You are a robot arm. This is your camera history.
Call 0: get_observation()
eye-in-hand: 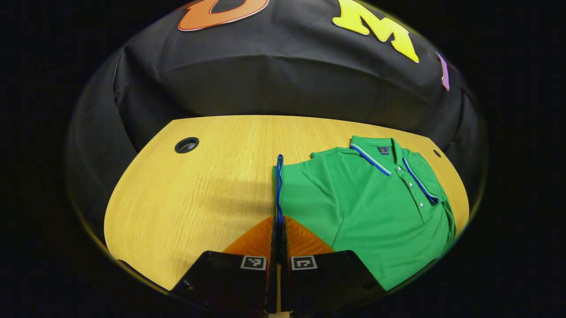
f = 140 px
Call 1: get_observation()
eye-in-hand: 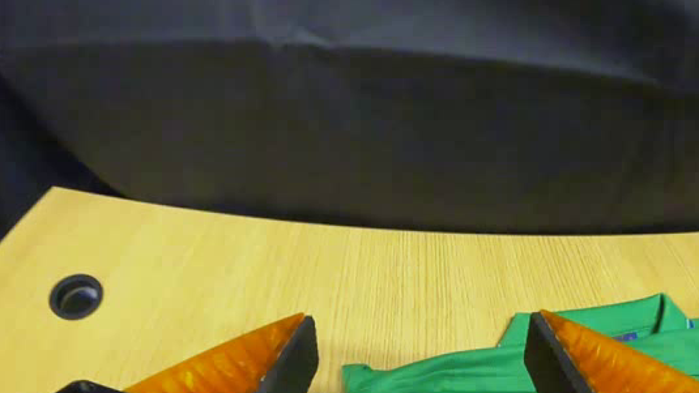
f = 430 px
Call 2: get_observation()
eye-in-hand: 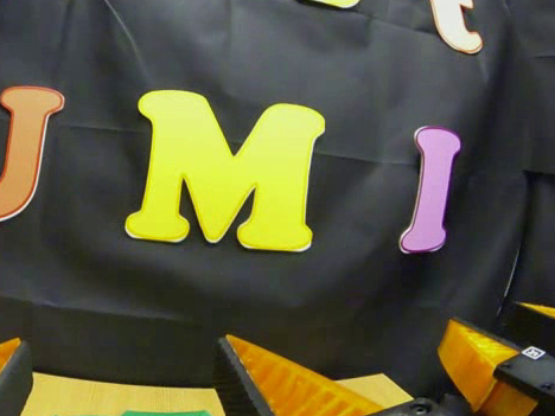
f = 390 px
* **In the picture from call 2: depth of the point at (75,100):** 22.0 in
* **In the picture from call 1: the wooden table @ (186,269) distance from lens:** 13.5 in
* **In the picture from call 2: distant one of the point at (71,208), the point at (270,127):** The point at (270,127)
